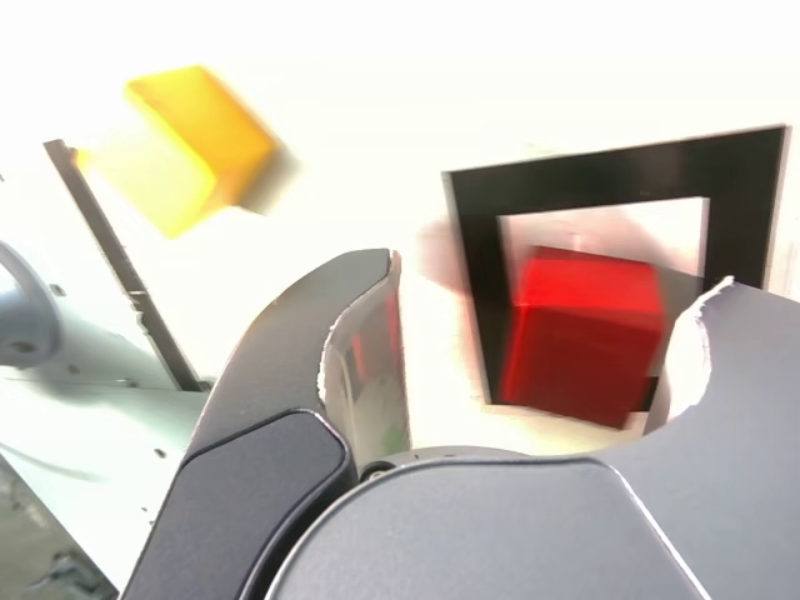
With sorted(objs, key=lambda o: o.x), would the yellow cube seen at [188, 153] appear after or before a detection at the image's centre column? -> before
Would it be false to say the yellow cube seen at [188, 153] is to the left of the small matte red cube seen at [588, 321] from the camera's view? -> no
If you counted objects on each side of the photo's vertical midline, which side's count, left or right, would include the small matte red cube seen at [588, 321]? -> right
